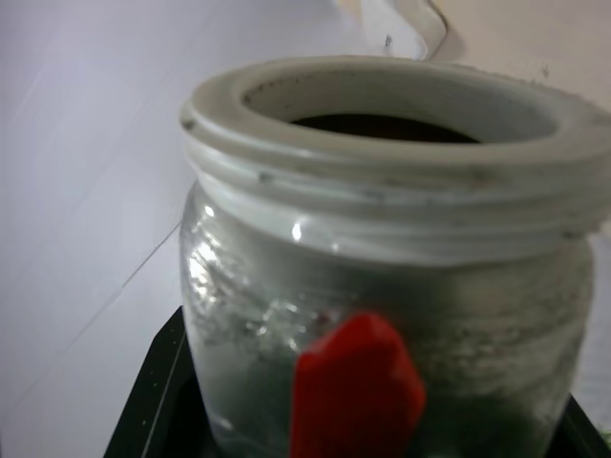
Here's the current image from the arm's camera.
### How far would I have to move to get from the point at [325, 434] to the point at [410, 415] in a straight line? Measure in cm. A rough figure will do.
3 cm.

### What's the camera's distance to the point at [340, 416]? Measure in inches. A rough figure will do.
3 in.

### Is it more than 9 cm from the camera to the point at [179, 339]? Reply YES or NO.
NO.

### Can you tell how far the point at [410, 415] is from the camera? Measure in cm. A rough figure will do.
9 cm.

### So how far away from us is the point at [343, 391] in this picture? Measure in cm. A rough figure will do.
9 cm.

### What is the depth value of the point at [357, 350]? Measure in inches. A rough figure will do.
5 in.

